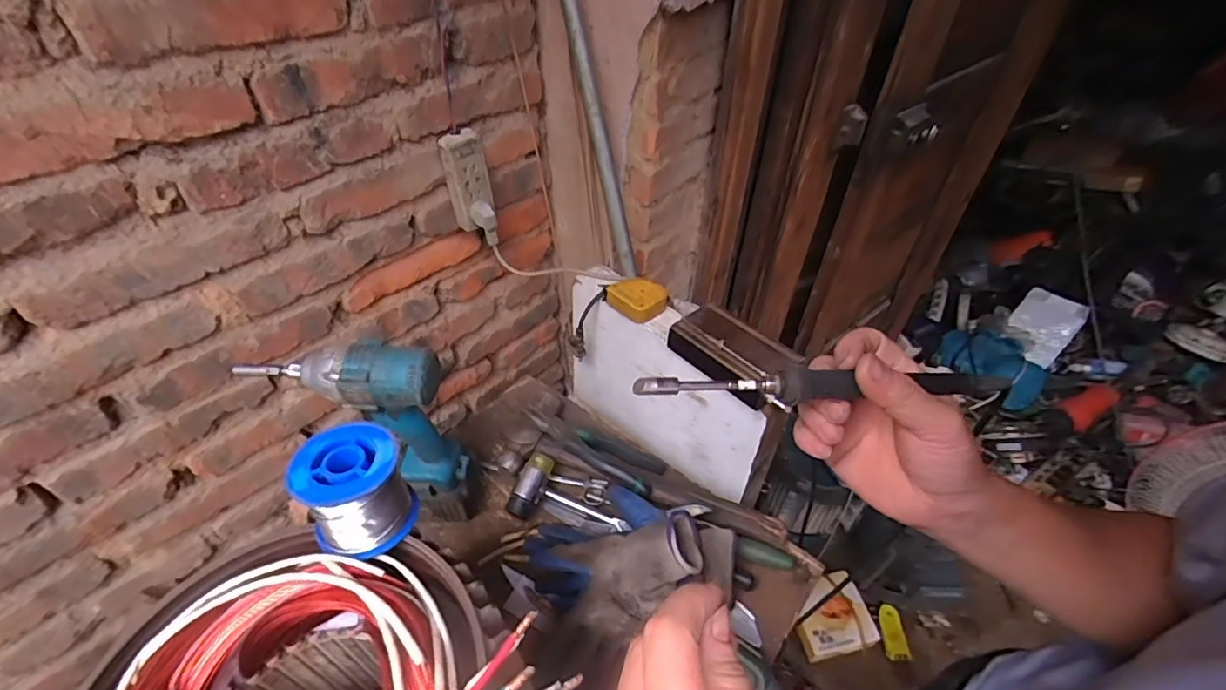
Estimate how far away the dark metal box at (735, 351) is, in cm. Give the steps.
Edges: (668, 334), (766, 401)
Physical size across the view ≈ 14.7 cm
Size in pixels = sqrt((766 - 668)^2 + (401 - 334)^2) = 119 px
Focal length ≈ 540 px
Distance = focal length * physical size / size in pixels = 540 * 14.7 / 119 = 66.7 cm
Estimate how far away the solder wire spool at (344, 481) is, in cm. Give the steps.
Edges: (331, 428), (372, 558)
Physical size across the view ≈ 8.8 cm
Size in pixels = sqrt((372 - 331)^2 + (558 - 428)^2) = 136 px
Distance = focal length * physical size / size in pixels = 540 * 8.8 / 136 = 34.9 cm
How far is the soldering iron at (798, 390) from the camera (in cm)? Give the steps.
Edges: (636, 394), (1005, 378)
Physical size across the view ≈ 21.6 cm
Size in pixels = sqrt((1005 - 636)^2 + (394 - 378)^2) = 369 px
Distance = focal length * physical size / size in pixels = 540 * 21.6 / 369 = 31.6 cm
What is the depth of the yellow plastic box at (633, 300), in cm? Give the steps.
Edges: (605, 300), (669, 300)
Physical size across the view ≈ 9.0 cm
Size in pixels = 669 - 605 = 64 px
Distance = focal length * physical size / size in pixels = 540 * 9.0 / 64 = 75.9 cm
